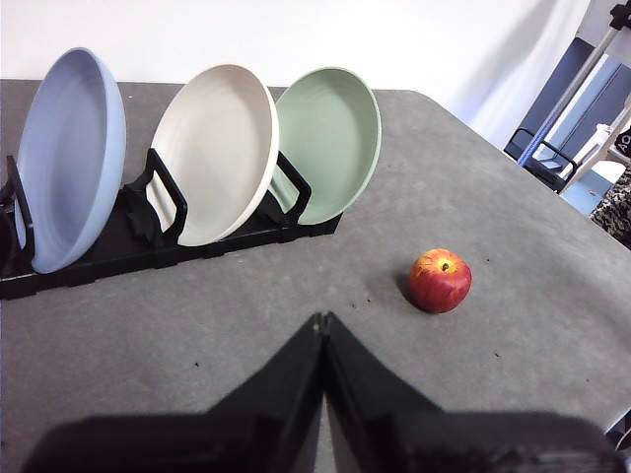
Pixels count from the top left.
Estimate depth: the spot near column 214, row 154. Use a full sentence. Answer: The spot near column 214, row 154 has a depth from the camera of 512 millimeters.
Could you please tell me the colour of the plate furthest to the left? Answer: The plate furthest to the left is light blue.
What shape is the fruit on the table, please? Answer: Roughly round.
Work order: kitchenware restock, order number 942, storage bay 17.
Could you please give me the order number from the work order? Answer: Order number 942.
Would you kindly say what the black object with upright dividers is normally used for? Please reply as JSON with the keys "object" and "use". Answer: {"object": "rack", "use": "holding dishes upright for drying or storage"}
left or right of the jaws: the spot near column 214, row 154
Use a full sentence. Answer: To line up with the spot near column 214, row 154, the gripper must shift left.
